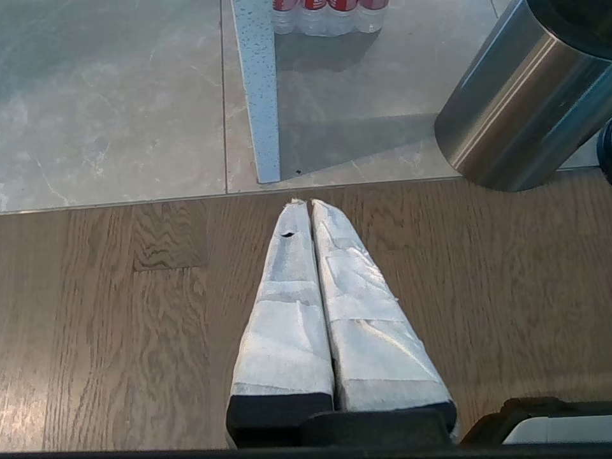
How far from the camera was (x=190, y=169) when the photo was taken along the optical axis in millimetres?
797

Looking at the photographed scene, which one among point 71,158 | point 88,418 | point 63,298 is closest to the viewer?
point 88,418

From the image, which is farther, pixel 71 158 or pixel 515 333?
pixel 71 158

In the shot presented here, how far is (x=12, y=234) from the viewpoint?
2.382 feet

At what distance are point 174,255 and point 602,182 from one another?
810mm

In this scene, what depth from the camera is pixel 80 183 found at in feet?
2.535

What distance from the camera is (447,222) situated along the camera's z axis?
78.2cm

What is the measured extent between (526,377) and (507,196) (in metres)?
0.322

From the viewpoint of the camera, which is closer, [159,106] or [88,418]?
[88,418]

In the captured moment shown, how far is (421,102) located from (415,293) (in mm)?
404

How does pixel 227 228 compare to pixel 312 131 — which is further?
pixel 312 131

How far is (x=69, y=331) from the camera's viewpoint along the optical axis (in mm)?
668

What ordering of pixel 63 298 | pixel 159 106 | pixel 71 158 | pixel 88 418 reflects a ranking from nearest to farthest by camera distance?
pixel 88 418 < pixel 63 298 < pixel 71 158 < pixel 159 106

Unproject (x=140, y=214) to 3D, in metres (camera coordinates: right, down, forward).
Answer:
(-0.312, -0.028, 0.755)

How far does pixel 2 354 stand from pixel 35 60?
2.109ft

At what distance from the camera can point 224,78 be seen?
0.885 metres

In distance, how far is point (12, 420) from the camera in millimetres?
614

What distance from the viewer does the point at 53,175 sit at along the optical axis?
2.544 ft

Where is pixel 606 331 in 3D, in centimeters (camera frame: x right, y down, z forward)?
(49.5, 16.9, 72.3)

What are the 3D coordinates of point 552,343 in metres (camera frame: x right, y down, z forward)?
(0.402, 0.189, 0.710)

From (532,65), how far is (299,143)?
0.406 meters

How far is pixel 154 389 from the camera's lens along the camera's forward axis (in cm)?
64.2

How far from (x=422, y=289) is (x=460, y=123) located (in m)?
0.298
